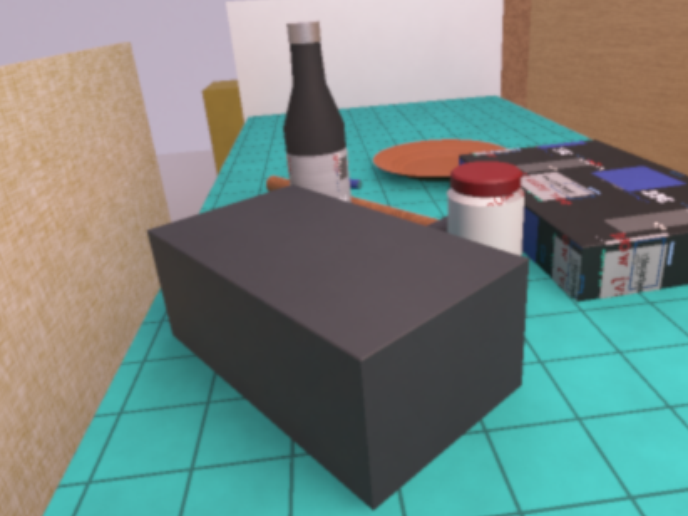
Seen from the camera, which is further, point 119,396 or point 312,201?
point 312,201

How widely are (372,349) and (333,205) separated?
0.203 m

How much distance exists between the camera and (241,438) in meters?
0.347

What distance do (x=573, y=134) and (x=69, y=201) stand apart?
0.880 meters

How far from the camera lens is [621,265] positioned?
0.443 m

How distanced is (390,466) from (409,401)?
37 millimetres

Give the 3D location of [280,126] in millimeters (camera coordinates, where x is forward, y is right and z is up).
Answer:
(1228, -143, 298)

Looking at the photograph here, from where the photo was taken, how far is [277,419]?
1.139 ft

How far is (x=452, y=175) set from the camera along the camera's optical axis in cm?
45.0

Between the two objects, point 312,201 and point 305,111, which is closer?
point 312,201

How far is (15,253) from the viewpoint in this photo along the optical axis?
754mm

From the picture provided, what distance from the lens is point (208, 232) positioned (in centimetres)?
40.6

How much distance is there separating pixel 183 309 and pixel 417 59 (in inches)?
43.78

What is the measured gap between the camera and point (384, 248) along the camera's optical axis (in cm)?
35.3

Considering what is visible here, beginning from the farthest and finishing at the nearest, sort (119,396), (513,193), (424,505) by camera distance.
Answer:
(513,193)
(119,396)
(424,505)

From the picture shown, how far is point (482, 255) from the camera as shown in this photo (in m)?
0.332

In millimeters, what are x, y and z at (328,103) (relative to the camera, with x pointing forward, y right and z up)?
(503, -14, 144)
